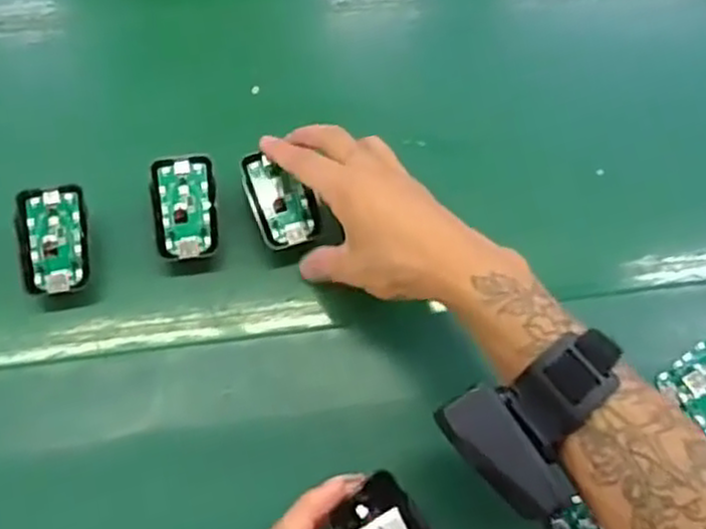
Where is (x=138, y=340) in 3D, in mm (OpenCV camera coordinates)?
(-136, 46, 471)

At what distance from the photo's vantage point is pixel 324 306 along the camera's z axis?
495mm

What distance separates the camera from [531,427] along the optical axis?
0.39 meters

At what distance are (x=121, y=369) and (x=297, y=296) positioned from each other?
0.12 metres

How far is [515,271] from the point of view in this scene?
0.41 m

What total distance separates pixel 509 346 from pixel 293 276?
0.547 ft

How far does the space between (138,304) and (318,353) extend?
0.405 feet

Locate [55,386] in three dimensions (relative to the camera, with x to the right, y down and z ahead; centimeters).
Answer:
(-17.6, 7.0, 44.5)

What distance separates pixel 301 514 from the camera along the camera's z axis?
37.5 cm

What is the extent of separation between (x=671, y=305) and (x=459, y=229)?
0.607 feet

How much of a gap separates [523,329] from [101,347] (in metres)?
0.26

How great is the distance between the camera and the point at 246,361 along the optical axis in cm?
47.1

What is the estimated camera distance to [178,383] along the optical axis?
45.8cm

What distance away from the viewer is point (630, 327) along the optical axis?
512 millimetres

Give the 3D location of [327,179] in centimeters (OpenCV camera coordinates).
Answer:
(-1.6, -5.4, 45.2)

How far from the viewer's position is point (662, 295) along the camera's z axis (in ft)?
1.72

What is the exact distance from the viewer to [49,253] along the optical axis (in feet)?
1.53
